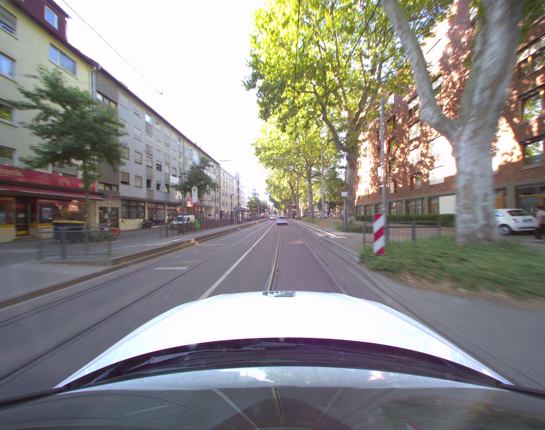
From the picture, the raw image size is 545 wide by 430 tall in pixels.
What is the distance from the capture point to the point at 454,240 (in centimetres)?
553

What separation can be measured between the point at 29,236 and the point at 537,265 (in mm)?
23390

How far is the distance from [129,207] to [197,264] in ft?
68.6

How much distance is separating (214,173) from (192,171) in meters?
22.6

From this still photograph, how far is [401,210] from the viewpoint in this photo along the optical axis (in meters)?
28.1

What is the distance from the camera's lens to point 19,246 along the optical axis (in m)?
10.9

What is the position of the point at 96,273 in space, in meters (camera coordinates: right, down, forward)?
(-4.62, 1.50, 5.24)

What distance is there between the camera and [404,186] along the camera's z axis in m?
26.8

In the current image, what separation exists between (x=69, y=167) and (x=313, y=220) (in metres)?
25.8

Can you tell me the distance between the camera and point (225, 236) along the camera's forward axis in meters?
15.4

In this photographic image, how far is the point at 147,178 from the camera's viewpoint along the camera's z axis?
25.4m

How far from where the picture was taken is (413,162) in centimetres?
2491

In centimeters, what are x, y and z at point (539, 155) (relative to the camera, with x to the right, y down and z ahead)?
(1712, -374, 1329)

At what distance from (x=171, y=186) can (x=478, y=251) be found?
29.5m

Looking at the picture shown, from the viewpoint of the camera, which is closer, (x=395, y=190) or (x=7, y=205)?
(x=7, y=205)

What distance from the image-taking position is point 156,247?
26.4 ft

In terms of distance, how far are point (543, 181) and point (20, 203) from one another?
110ft

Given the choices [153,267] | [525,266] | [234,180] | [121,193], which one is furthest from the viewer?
[234,180]

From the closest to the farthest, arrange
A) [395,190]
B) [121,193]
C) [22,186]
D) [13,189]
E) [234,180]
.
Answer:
[13,189] → [22,186] → [121,193] → [395,190] → [234,180]

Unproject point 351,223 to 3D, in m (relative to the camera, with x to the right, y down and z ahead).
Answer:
(5.74, 0.73, 15.59)

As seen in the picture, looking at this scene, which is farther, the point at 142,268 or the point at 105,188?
the point at 105,188

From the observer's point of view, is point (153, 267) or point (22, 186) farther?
point (22, 186)

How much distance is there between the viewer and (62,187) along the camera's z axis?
14.7 m
